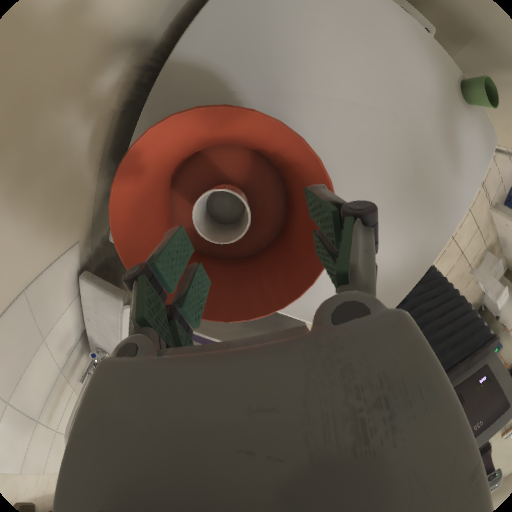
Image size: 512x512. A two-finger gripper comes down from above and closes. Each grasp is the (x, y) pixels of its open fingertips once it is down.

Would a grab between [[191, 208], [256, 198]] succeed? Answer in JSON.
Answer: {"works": true}

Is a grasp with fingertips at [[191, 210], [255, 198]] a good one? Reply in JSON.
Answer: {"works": true}

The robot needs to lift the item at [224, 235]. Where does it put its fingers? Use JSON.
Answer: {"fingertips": [[196, 192], [255, 217]]}

